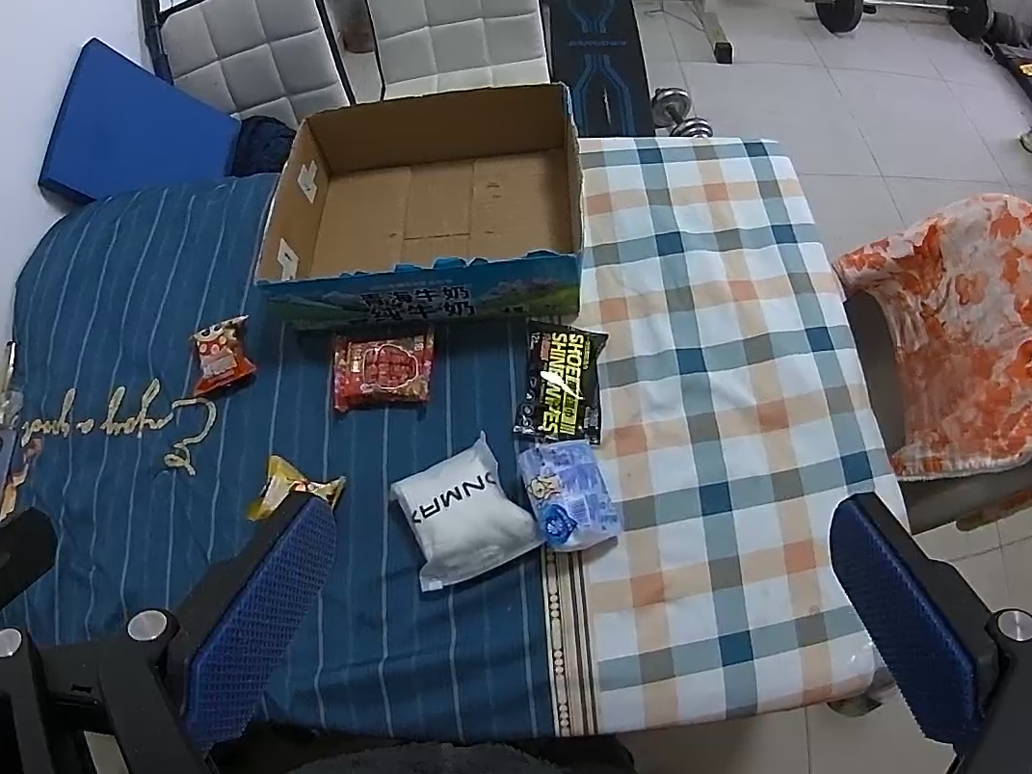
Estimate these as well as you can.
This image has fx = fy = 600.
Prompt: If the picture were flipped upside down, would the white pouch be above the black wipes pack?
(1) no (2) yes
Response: (2)

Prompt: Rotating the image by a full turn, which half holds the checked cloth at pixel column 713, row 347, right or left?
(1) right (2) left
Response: (1)

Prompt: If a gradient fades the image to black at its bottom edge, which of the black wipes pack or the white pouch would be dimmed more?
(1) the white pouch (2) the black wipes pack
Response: (1)

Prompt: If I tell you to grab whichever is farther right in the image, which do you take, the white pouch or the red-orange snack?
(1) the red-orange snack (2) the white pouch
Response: (2)

